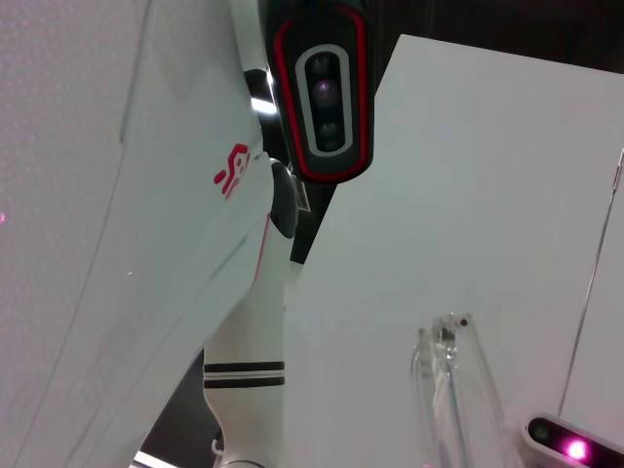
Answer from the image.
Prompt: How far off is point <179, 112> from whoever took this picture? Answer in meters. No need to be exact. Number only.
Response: 0.23

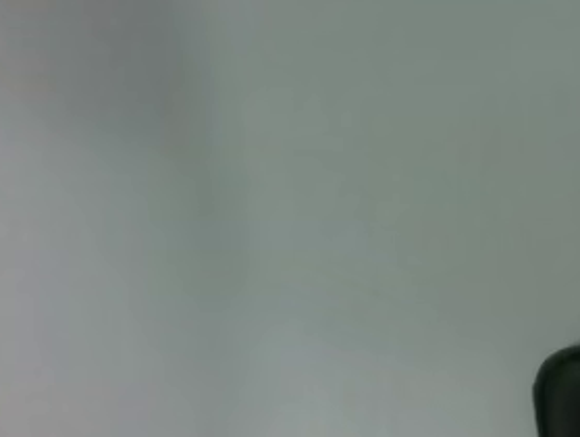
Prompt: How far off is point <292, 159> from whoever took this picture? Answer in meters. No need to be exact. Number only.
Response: 0.26

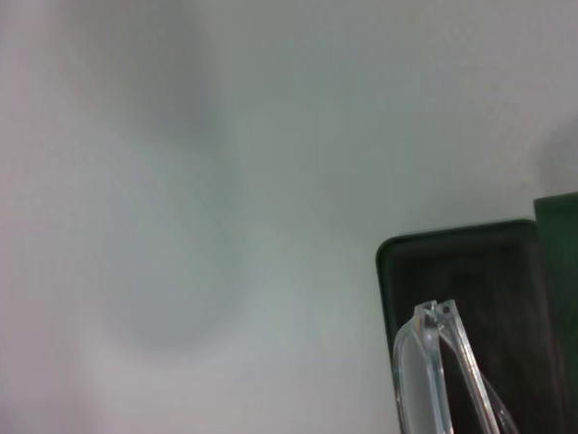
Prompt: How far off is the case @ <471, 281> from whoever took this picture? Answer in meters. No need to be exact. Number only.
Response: 0.24

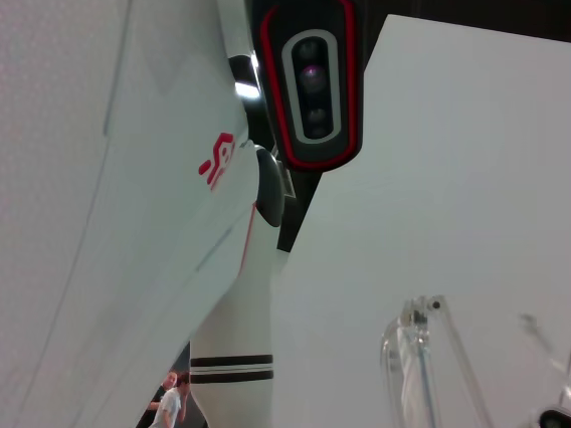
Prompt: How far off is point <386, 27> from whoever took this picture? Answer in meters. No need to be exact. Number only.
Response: 1.05

